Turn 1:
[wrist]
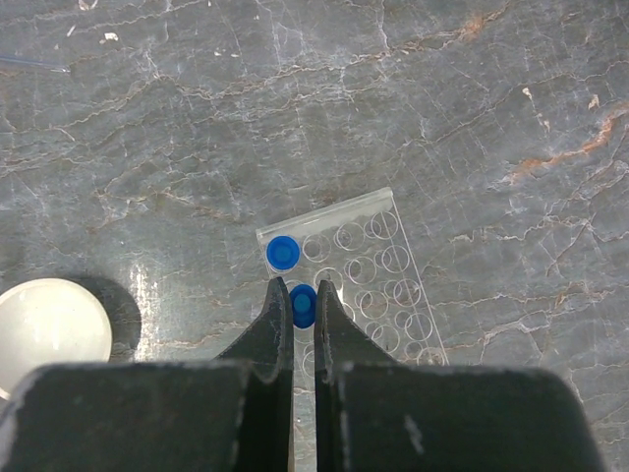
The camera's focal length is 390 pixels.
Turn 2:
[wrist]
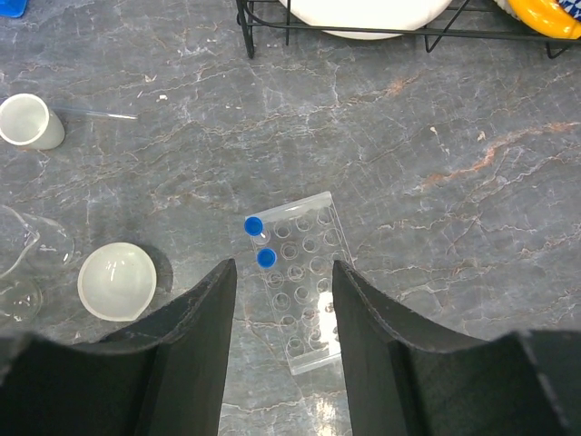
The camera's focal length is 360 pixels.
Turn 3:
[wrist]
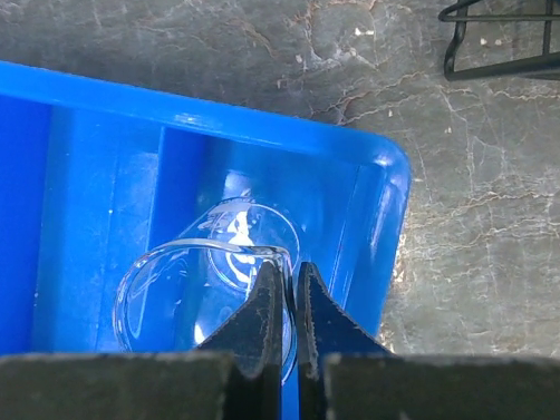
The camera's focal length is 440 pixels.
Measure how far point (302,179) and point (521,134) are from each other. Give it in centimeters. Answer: Roughly 11.2 centimetres.
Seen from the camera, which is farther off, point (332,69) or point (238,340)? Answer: Point (332,69).
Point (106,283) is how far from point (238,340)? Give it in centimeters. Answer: Roughly 18.4 centimetres.
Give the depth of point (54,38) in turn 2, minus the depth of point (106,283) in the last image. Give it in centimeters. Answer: 10.9 centimetres.
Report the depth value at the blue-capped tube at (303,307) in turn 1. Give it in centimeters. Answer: Roughly 11.6 centimetres.
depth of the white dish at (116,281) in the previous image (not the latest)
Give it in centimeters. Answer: Roughly 30.4 centimetres.
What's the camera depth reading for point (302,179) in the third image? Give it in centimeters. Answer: Roughly 22.5 centimetres.
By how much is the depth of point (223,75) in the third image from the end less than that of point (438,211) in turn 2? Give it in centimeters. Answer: 9.8 centimetres.
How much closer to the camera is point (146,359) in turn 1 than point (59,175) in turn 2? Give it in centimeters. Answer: 11.3 centimetres.
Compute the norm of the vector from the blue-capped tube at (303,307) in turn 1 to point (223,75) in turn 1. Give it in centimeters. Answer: Roughly 17.8 centimetres.
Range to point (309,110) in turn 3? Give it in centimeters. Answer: Roughly 22.1 centimetres.
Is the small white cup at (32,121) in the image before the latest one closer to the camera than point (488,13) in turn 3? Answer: No.
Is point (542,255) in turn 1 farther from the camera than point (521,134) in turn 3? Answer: Yes.
